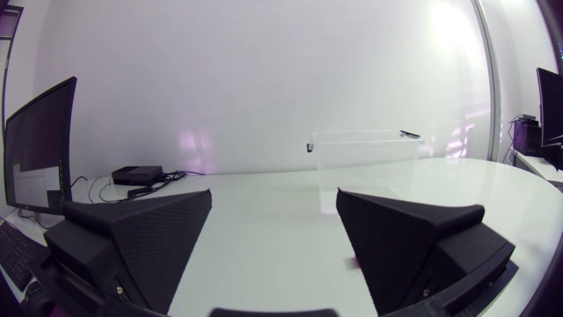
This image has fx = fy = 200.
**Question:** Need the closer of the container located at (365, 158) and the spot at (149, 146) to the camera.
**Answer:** The container located at (365, 158)

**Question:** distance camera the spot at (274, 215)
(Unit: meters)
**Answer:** 0.470 meters

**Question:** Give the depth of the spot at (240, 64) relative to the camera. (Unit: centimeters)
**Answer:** 73.7 centimeters

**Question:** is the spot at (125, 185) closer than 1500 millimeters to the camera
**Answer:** Yes

